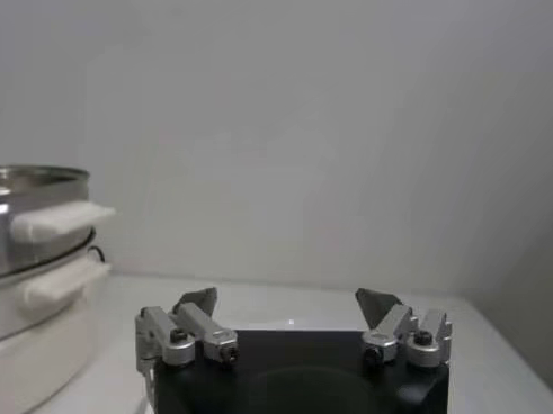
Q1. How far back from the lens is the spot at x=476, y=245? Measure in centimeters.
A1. It's 62 centimeters away.

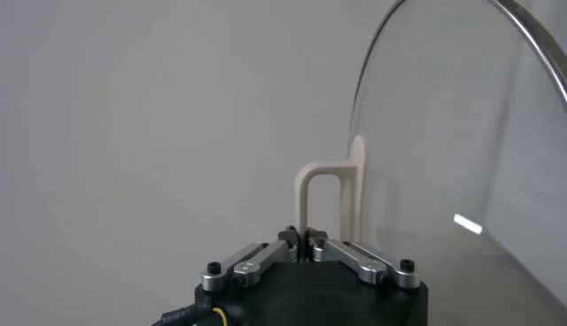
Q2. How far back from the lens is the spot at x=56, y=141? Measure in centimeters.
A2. It's 62 centimeters away.

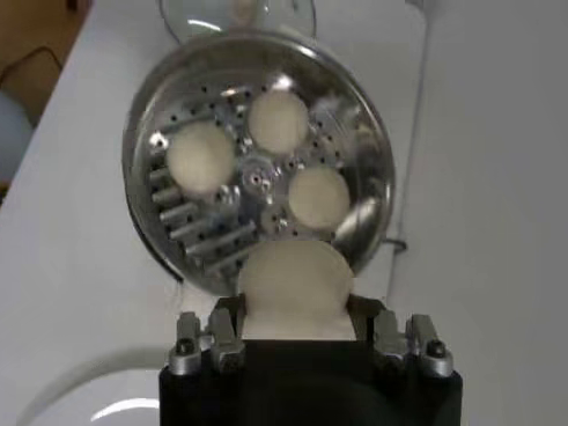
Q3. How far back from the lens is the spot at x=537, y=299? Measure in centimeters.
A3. It's 41 centimeters away.

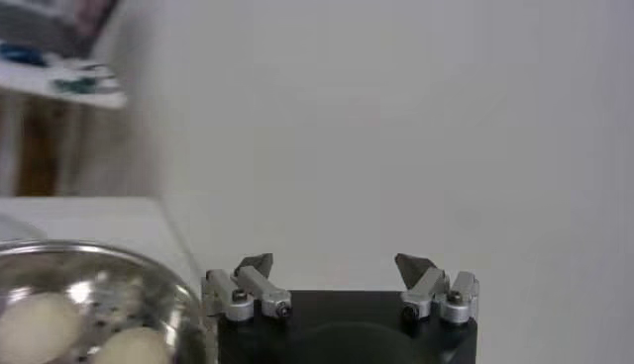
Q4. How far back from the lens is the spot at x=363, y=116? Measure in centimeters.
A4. It's 44 centimeters away.

